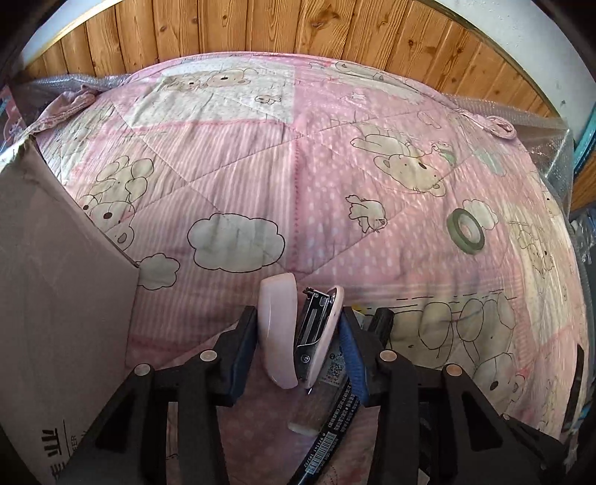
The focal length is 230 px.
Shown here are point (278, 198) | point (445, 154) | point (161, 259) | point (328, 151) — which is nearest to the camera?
point (161, 259)

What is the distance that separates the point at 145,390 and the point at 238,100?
301 mm

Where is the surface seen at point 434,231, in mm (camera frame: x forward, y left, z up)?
(178, -122, 19)

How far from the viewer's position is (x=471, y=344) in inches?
5.33

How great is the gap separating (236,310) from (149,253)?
77mm

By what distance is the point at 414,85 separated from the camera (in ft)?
1.103

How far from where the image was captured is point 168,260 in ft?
0.456

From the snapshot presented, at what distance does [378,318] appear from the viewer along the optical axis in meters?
0.129

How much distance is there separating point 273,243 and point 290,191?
4.8 cm

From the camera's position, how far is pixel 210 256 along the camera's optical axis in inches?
5.68

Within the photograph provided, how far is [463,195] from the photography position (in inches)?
8.32

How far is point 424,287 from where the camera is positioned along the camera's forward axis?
6.00 inches

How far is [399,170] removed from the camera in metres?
0.207

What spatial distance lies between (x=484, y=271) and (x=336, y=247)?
6.15 inches

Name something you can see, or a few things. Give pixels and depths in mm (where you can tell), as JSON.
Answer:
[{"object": "green tape roll", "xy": [468, 230], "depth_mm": 186}, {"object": "pink stapler", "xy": [298, 336]}, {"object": "cardboard box", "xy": [56, 299]}, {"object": "pink quilt", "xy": [261, 168], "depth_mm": 184}]

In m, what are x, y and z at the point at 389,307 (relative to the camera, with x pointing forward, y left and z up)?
(0.143, -0.062, -0.037)

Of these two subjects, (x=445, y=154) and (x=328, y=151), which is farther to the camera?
(x=445, y=154)

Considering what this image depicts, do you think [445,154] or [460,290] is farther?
[445,154]
